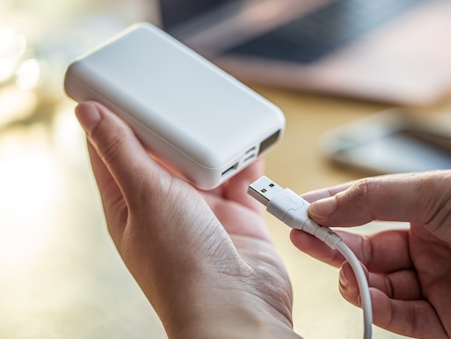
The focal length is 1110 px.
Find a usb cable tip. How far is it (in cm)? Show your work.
Position in the image: (264, 189)
Edge pixels: (247, 191), (282, 187)
Size in the image = sqrt((282 - 247)^2 + (191 - 187)^2) = 35 px
Physical size ≈ 1.5 cm
Distance = focal length * physical size / size in the image = 1110 * 1.5 / 35 = 47.6 cm
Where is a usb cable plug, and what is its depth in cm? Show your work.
Position in the image: (290, 210)
Edge pixels: (252, 182), (337, 244)
Size in the image = sqrt((337 - 252)^2 + (244 - 182)^2) = 105 px
Physical size ≈ 4.4 cm
Distance = focal length * physical size / size in the image = 1110 * 4.4 / 105 = 46.5 cm
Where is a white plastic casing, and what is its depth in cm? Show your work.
Position in the image: (178, 104)
Edge pixels: (86, 53), (264, 151)
Size in the image = sqrt((264 - 86)^2 + (151 - 53)^2) = 203 px
Physical size ≈ 9.4 cm
Distance = focal length * physical size / size in the image = 1110 * 9.4 / 203 = 51.4 cm
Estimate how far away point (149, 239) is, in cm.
46.3
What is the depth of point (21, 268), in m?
0.556
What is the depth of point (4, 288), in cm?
54.1
